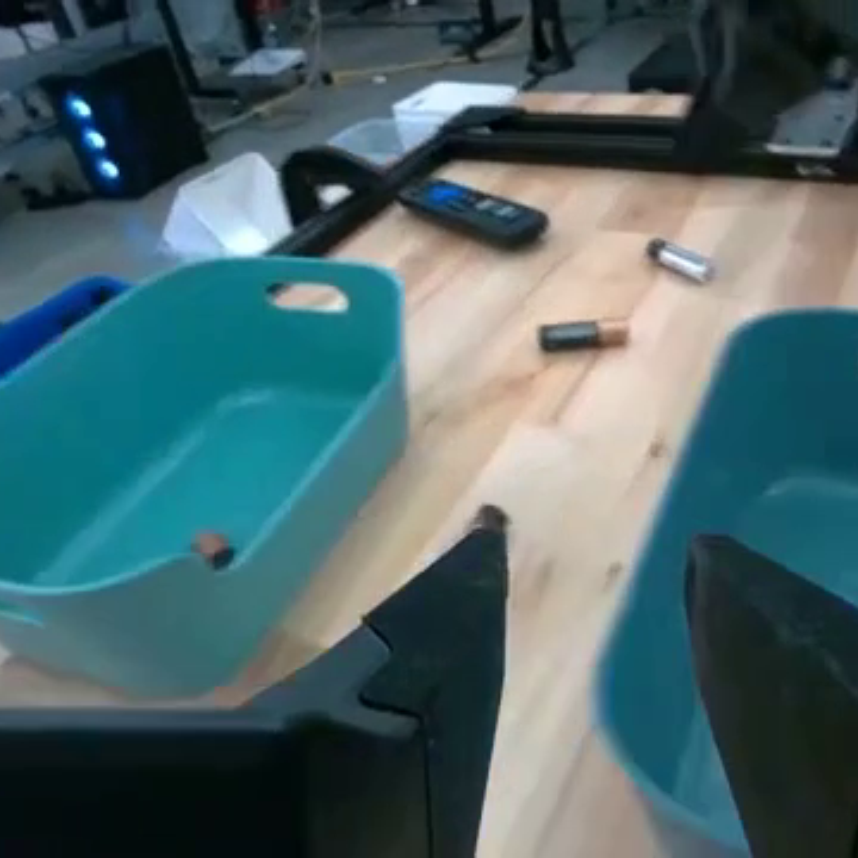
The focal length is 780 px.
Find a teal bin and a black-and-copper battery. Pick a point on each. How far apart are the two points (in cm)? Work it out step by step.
Teal bin: at (203, 418), depth ≈ 41.3 cm
Black-and-copper battery: at (570, 334), depth ≈ 43.2 cm
Offset across the image ≈ 20.3 cm
Depth offset = 43.2 − 41.3 = 1.9 cm
Straight-line distance = √(offset across the image² + depth offset²) = √(20.3² + 1.9²) = 20.4 cm
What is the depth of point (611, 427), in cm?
38.2
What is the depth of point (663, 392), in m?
0.40
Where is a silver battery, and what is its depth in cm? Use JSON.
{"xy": [675, 258], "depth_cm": 48.9}
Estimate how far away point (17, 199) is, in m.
3.50
